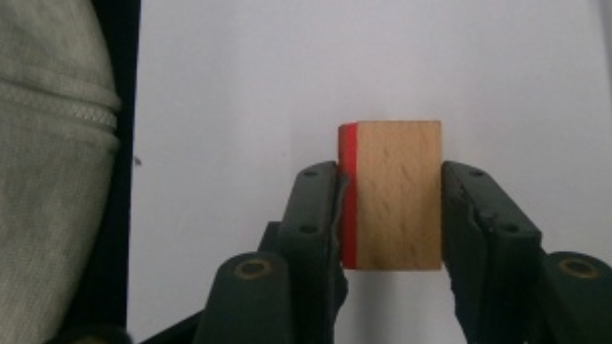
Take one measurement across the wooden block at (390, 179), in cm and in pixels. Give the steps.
Actual size ≈ 3.2 cm
Endpoints: (390, 121), (390, 270)
Apparent size = 270 - 121 = 149 px
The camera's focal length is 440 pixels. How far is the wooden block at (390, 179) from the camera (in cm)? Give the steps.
Distance = focal length × actual size / apparent size = 440 × 3.2 / 149 = 9.4 cm
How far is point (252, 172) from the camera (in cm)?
14.2
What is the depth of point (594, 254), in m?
0.134
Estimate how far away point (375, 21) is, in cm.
14.8
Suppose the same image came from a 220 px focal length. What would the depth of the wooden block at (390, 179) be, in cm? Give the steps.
Distance = focal length × actual size / apparent size = 220 × 3.2 / 149 = 4.7 cm
